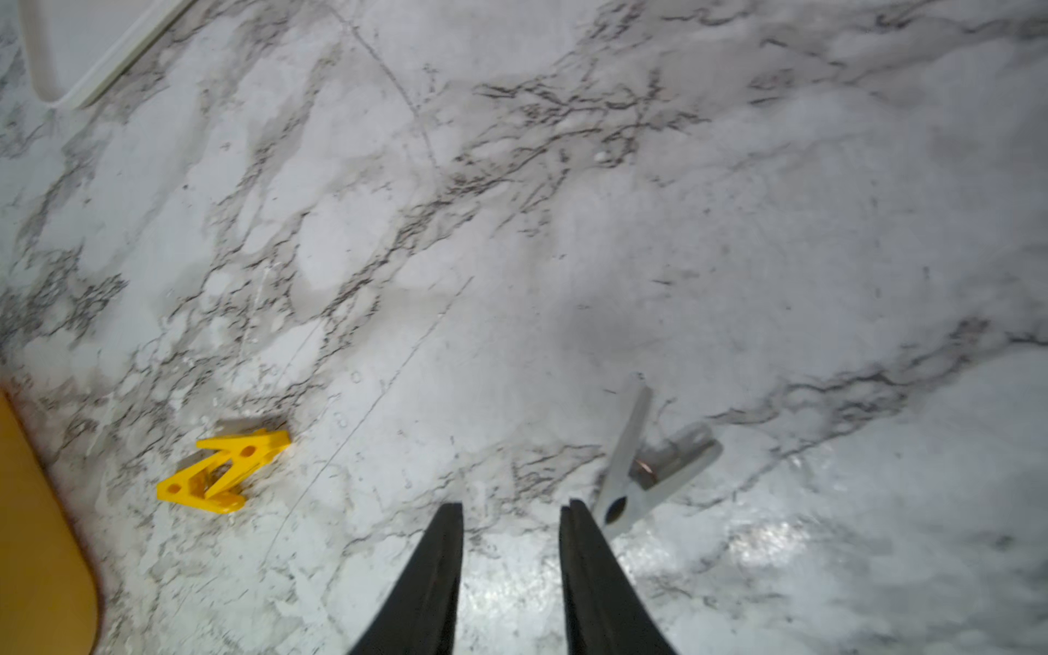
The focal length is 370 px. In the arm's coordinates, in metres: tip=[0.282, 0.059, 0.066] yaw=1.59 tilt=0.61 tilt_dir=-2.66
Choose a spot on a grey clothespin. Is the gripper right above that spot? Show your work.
Grey clothespin: pixel (639, 470)
Where the gripper would land: (554, 464)
Error right in the image ≈ 0.033 m
Error up in the image ≈ 0.002 m
Image right, in the arm's axes = (cos(yaw), sin(yaw)) = (cos(1.59), sin(1.59)) = (-0.019, 1.000)
Image up, in the arm's axes = (-sin(yaw), cos(yaw)) = (-1.000, -0.019)
Move = error right × image right + error up × image up = 0.033 × (-0.019, 1.000) + 0.002 × (-1.000, -0.019) = (-0.003, 0.033) m
Target = tip + move = (0.282, 0.059) + (-0.003, 0.033) = (0.279, 0.092) m
Length of the move = √((-0.003)² + 0.033²) = 0.033 m
Lined up (within 0.02 m)? 0.033 ≥ 0.02, so no
